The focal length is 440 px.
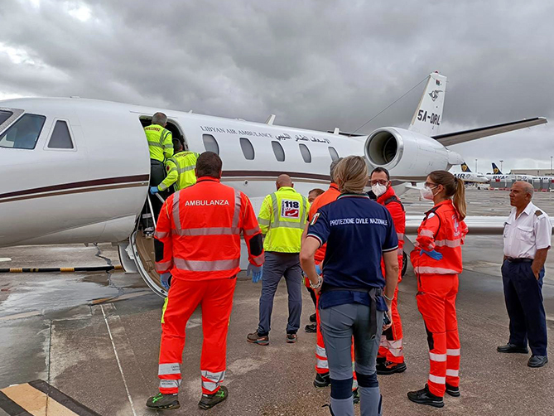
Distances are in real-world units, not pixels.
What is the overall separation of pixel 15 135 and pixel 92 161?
35.6 inches

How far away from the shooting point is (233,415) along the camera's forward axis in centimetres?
345

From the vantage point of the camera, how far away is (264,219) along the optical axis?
508 centimetres

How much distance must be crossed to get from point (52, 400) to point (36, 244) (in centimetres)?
282

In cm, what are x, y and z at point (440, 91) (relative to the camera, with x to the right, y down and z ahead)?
(560, -399, 1501)

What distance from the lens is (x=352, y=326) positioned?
110 inches

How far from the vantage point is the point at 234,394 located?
3.82 metres

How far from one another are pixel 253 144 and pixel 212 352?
5638mm

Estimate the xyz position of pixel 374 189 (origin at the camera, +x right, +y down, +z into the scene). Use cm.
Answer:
(95, -18, 427)

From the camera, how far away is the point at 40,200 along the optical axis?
5.38 meters

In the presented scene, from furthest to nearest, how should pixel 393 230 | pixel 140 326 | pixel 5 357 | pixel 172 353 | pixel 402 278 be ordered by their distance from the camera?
pixel 402 278, pixel 140 326, pixel 5 357, pixel 172 353, pixel 393 230

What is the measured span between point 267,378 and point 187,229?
1620 millimetres

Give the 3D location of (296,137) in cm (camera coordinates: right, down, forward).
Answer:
(44, -161, 1002)

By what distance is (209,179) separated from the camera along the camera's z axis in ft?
12.6

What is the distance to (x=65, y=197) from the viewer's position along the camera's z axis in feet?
18.3

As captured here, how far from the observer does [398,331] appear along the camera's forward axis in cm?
426

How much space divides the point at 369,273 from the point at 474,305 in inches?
194

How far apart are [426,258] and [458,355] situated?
34.6 inches

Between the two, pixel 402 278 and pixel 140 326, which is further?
pixel 402 278

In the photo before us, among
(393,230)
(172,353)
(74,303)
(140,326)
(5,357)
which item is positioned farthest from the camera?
(74,303)

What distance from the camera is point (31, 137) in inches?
216

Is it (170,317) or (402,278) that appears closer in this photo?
(170,317)
